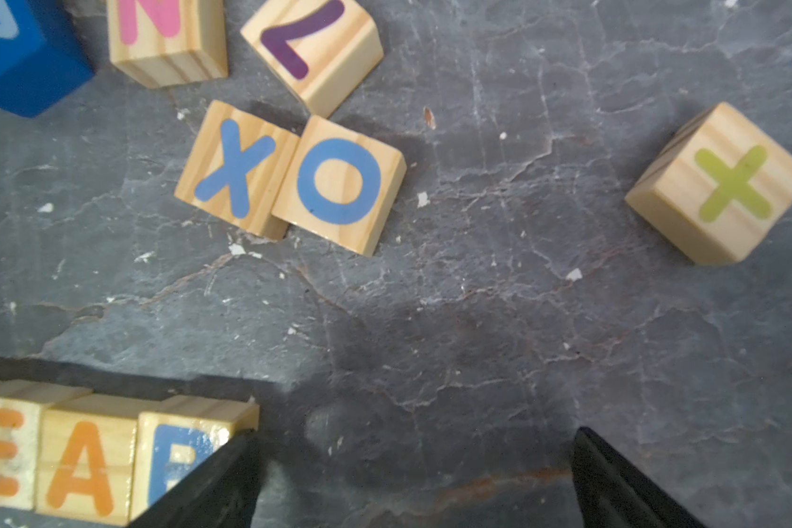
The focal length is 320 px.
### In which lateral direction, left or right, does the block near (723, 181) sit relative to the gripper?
For the block near (723, 181), it's right.

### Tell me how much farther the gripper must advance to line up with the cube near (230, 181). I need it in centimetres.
Still 3.2cm.

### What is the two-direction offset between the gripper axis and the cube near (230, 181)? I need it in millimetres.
Shift 56mm to the left and 69mm up.

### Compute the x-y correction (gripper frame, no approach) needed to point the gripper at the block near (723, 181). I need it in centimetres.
You'd move 8.2cm to the right and 7.1cm up.

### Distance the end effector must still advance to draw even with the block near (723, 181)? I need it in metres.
0.024m along the approach axis.

